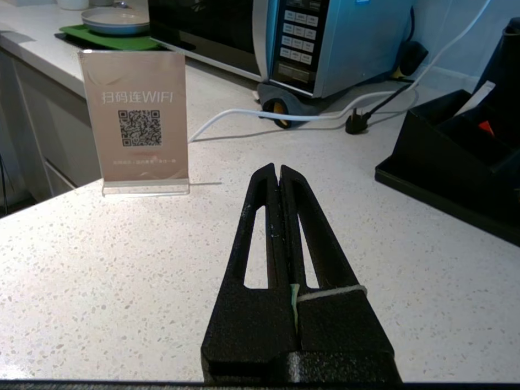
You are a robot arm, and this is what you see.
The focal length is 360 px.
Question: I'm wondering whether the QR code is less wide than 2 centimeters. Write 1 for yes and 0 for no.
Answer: 0

